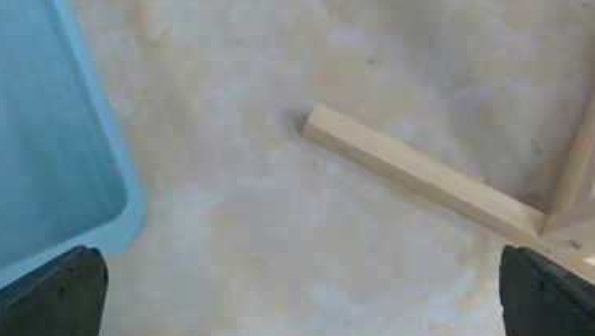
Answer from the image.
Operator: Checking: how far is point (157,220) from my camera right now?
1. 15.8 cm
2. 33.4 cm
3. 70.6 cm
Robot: 2.
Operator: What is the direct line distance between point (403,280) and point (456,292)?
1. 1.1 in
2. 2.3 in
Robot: 1.
